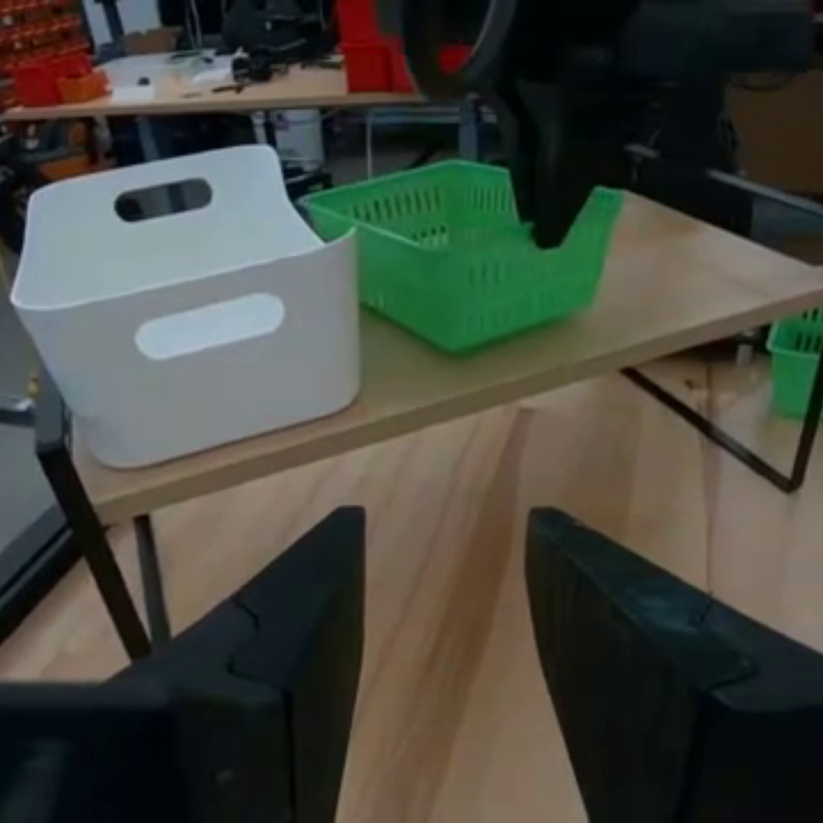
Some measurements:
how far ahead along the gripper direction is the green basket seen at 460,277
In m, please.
approx. 0.236 m
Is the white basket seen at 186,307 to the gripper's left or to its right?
left
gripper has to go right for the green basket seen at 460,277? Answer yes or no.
yes
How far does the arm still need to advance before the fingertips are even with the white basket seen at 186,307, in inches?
approx. 6.9 in
